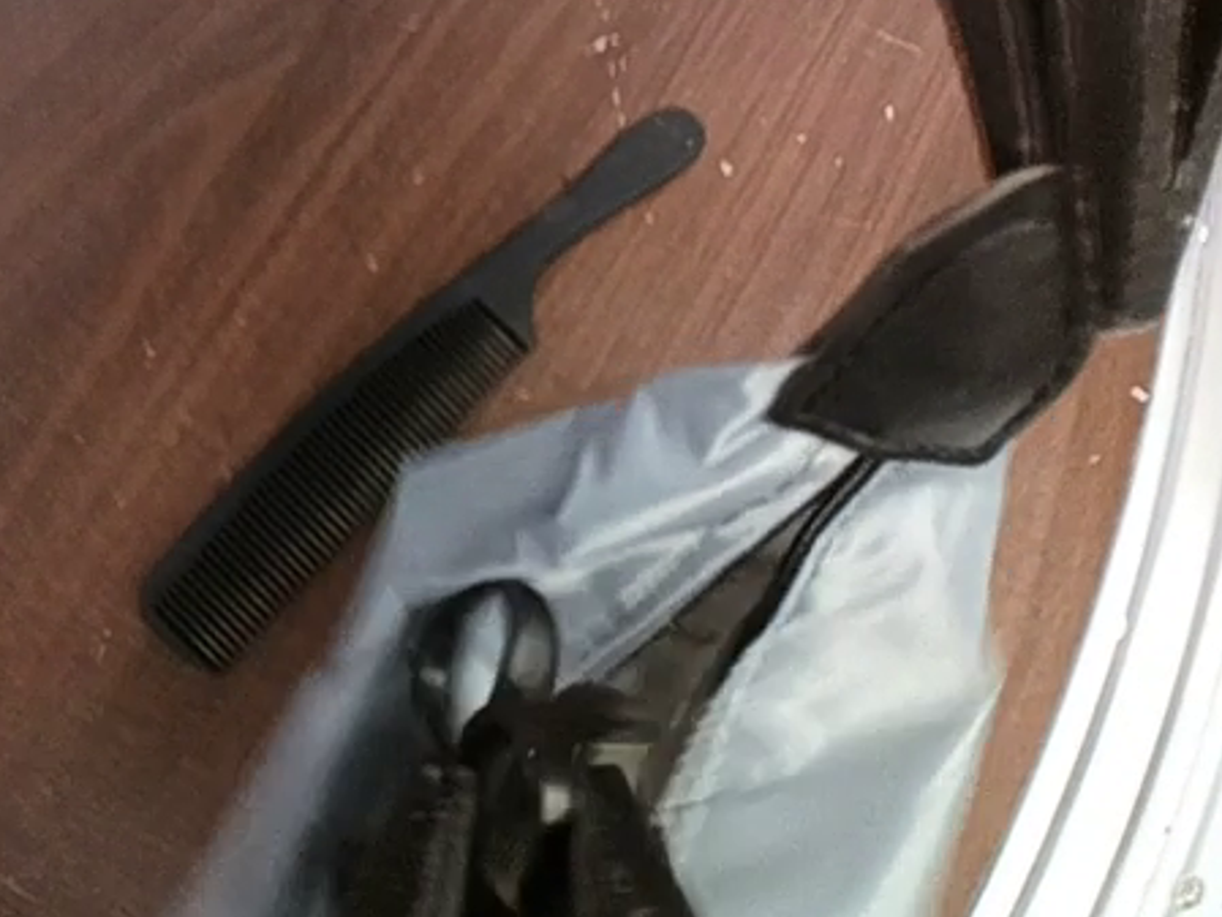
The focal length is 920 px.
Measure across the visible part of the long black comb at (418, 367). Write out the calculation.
Physical span ≈ 2.6 cm
Opposite edges: (387, 337), (466, 415)
Apparent span = √((466 − 387)² + (415 − 337)²) = 111 px
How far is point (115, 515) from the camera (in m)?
0.186
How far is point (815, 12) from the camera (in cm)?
27.0
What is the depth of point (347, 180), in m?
0.223
